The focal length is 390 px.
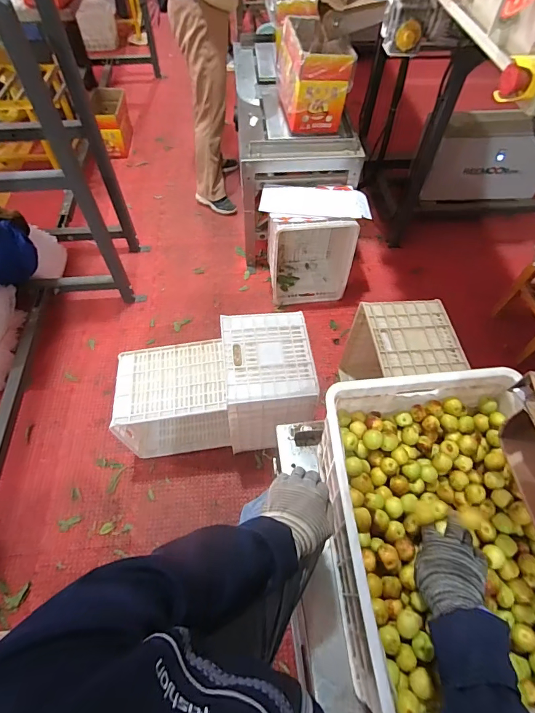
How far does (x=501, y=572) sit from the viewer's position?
0.62m

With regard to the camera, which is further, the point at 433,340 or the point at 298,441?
the point at 433,340

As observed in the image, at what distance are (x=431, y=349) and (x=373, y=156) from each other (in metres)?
1.37

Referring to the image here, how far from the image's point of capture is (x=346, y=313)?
1929mm

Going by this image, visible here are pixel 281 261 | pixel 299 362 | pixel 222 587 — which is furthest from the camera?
pixel 281 261

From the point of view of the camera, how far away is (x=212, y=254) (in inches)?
83.88

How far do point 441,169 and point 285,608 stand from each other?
2199mm

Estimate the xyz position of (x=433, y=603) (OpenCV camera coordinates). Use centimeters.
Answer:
(22.1, 32.6, 52.2)

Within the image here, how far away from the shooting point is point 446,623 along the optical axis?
47.7 cm

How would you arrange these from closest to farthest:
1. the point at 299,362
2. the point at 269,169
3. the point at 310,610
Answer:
the point at 310,610, the point at 299,362, the point at 269,169

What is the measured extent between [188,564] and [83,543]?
4.125ft

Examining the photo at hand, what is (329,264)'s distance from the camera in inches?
80.29

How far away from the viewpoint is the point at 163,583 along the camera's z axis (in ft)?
1.13

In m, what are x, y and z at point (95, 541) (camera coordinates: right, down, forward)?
(-0.616, 0.659, 1.403)

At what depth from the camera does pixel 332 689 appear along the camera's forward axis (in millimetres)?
704

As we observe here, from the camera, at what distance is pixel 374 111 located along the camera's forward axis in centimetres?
238.6

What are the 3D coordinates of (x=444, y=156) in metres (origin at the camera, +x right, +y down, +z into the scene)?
(0.919, -1.041, 1.975)

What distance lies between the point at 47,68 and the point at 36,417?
1844mm

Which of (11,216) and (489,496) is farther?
(11,216)

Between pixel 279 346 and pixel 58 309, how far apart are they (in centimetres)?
115.6

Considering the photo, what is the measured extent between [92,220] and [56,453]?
0.94 metres

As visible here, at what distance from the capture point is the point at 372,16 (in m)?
1.23

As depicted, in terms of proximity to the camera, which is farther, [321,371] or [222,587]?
[321,371]
